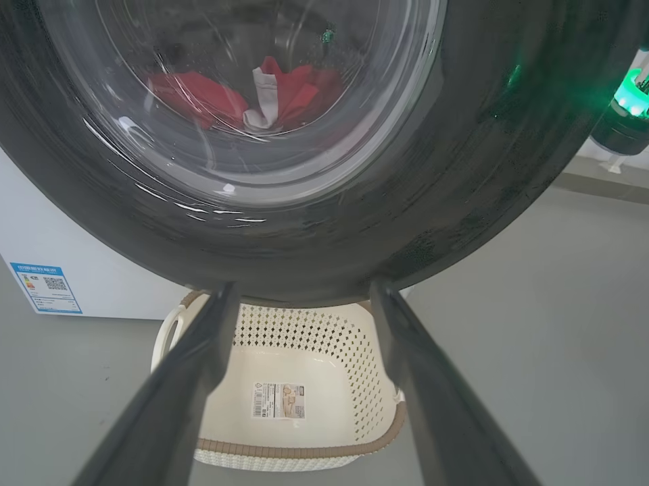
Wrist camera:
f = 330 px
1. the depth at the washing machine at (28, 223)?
36.7 cm
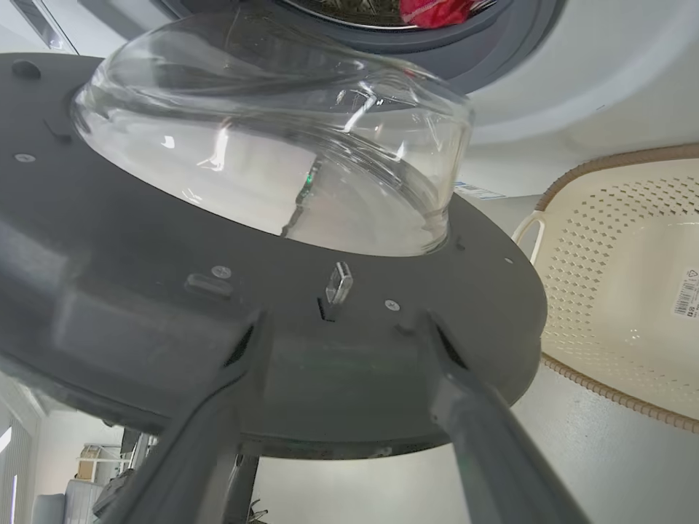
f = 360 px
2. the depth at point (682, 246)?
42.1 cm
